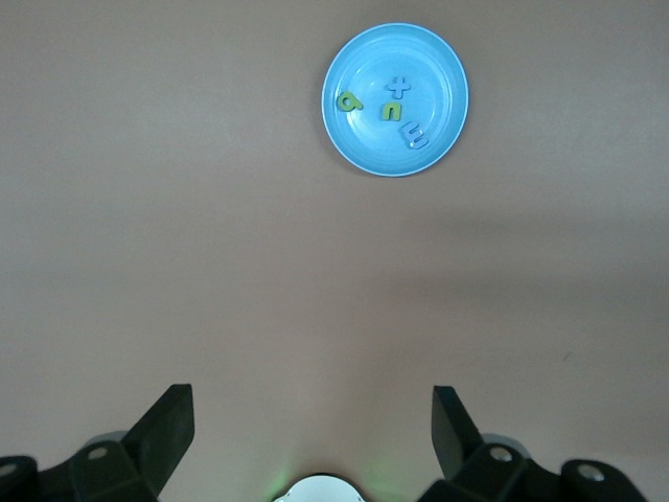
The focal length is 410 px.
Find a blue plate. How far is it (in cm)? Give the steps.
Position in the image: (395, 91)
Endpoints: (395, 23), (395, 176)
Span in the image = 176 - 23 = 153 px
Actual span ≈ 20.0 cm
Depth = focal length · actual span / span in the image = 410 · 20.0 / 153 = 53.6 cm
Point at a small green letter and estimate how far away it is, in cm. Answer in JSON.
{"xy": [347, 101], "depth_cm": 56.8}
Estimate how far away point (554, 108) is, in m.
0.566
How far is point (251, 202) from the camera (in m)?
0.614
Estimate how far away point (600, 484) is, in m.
0.091
